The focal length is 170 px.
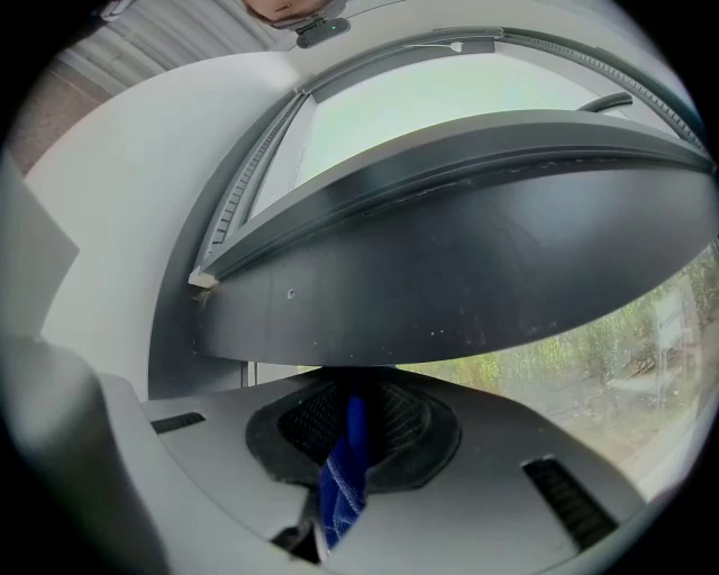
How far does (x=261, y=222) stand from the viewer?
8.8 centimetres

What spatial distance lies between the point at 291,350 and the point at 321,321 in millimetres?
23

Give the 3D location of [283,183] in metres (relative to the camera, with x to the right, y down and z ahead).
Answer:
(-0.133, -0.175, 0.250)

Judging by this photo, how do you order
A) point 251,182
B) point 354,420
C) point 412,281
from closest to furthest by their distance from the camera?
point 412,281 → point 354,420 → point 251,182

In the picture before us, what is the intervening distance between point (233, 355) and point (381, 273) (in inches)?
4.54

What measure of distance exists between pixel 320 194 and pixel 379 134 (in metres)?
0.242

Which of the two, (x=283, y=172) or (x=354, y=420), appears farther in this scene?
(x=283, y=172)

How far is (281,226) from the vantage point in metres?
0.091

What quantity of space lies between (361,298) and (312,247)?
0.135ft

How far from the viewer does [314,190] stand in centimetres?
7.4

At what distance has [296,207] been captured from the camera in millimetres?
80

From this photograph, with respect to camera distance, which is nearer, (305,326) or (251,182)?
(305,326)

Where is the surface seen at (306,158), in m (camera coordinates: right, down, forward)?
(-0.114, -0.260, 0.291)

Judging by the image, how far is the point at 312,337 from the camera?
0.237 feet

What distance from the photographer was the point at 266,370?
0.200 m

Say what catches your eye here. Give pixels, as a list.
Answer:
- blue cloth [343,483]

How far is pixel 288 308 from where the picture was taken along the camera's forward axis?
83 millimetres

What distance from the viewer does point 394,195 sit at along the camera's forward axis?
7.3cm
